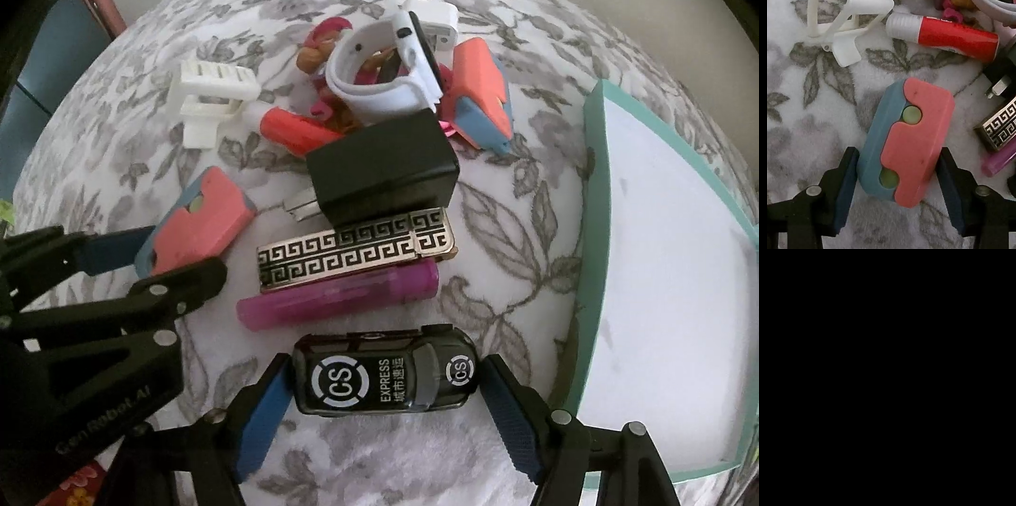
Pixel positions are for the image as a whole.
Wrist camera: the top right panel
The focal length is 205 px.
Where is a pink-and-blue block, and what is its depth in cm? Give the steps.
Pixel: (908, 138)
Edges: (869, 128), (939, 153)
Size in pixels = √((939 − 869)² + (153 − 128)²) = 74 px
True size ≈ 4.0 cm
Depth = focal length × true size / size in pixels = 205 × 4.0 / 74 = 11.1 cm
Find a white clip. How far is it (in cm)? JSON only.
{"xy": [843, 18], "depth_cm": 9.6}
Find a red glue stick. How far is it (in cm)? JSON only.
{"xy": [943, 35], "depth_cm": 12.0}
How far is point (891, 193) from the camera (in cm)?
10.0
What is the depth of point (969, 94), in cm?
13.2
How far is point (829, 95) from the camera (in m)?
0.130
